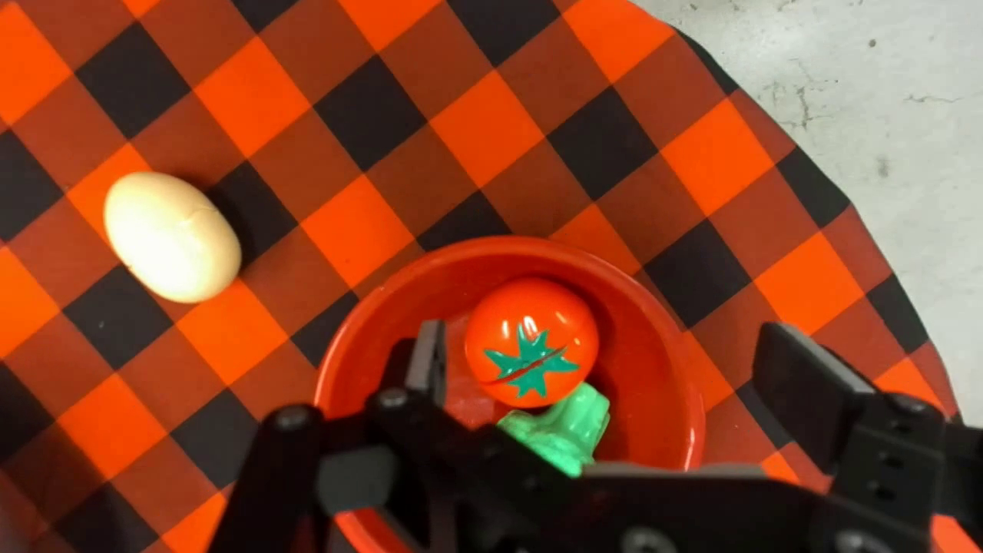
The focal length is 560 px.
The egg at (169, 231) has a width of 61 millimeters.
